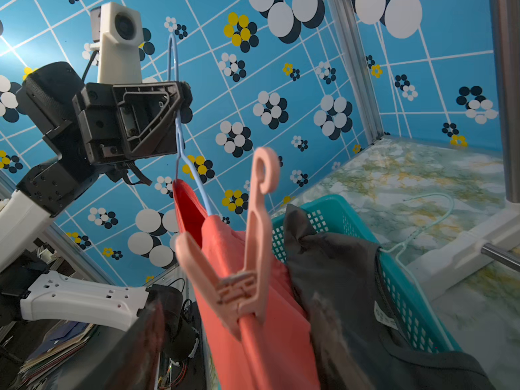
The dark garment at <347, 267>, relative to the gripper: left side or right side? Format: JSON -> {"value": "right"}
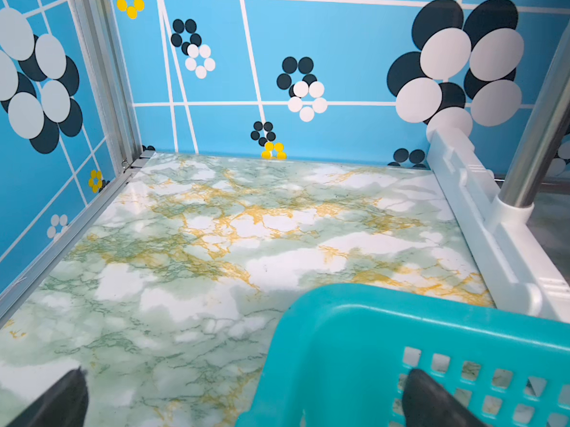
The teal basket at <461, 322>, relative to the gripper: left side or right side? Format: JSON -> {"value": "right"}
